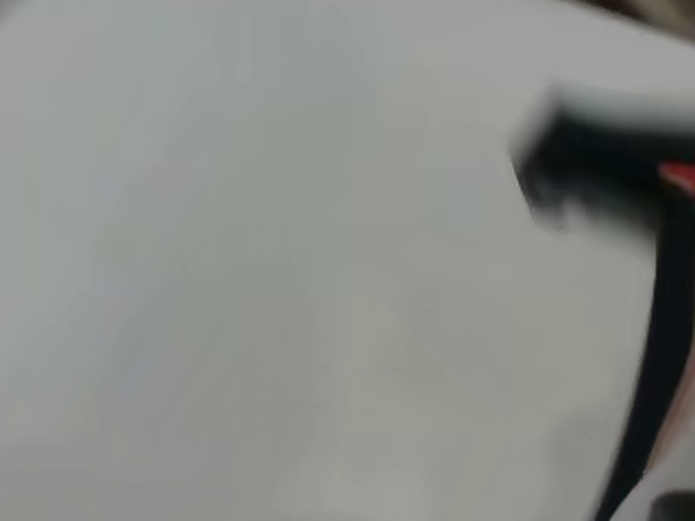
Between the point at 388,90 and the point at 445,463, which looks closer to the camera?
the point at 445,463

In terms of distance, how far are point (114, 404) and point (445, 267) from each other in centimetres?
16.8

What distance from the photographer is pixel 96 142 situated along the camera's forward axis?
579mm

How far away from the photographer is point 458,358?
529 millimetres

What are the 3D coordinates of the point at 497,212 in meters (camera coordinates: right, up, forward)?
(0.067, 0.022, 0.606)

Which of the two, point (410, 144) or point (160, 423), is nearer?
point (160, 423)

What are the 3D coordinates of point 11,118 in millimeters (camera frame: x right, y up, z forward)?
(-147, 62, 578)

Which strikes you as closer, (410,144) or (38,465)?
(38,465)

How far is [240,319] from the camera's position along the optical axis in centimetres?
51.7

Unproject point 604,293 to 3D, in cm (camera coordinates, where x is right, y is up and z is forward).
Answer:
(10.9, -1.4, 57.7)

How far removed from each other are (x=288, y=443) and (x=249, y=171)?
158mm

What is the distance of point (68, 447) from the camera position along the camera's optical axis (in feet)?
1.460

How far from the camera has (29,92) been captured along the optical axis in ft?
1.955

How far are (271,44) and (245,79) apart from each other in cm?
4.1

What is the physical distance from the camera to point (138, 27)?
2.164 feet

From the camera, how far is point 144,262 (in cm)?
52.8

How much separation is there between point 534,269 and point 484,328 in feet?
0.162

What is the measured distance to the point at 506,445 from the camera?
0.501 metres

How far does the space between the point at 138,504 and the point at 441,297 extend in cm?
17.3

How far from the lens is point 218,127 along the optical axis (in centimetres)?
61.1

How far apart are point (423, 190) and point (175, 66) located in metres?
0.138
